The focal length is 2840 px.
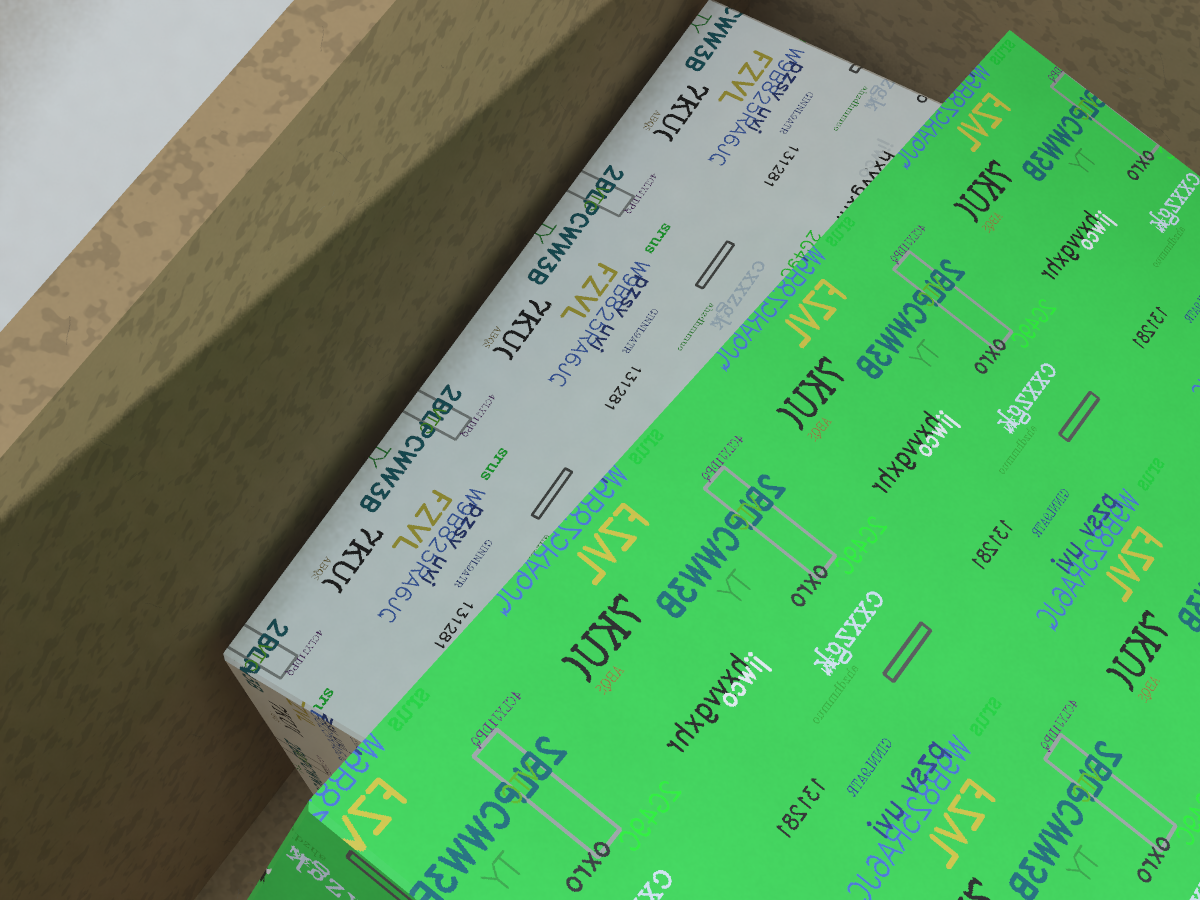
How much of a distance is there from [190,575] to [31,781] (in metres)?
0.045

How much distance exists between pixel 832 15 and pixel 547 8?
0.357 feet

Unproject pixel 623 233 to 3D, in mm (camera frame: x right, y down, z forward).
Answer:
(5, -42, 549)

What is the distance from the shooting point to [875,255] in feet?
1.473

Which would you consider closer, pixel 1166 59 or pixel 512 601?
pixel 512 601

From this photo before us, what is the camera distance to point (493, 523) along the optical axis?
524mm

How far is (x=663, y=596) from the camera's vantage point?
0.394 meters

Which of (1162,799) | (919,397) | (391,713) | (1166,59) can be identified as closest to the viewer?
(391,713)

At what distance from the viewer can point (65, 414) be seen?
1.370 ft

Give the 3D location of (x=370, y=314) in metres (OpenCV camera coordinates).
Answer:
(-0.041, -0.024, 0.507)

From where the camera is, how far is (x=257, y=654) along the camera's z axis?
519 millimetres

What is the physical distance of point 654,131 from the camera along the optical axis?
559mm

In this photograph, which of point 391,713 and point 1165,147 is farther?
point 1165,147

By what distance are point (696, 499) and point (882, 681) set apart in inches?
1.45

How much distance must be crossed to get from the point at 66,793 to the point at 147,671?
2.6 centimetres

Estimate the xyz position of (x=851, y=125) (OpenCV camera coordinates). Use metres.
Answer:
(0.049, -0.063, 0.553)

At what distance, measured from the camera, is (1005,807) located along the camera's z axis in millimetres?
395

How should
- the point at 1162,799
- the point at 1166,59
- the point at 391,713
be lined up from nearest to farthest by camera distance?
1. the point at 391,713
2. the point at 1162,799
3. the point at 1166,59

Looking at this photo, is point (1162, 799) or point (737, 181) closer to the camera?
point (1162, 799)

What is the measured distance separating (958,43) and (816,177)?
0.051 meters

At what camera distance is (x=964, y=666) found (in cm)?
40.7

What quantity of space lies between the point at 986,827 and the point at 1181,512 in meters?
0.075

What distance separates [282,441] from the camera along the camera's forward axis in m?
0.502
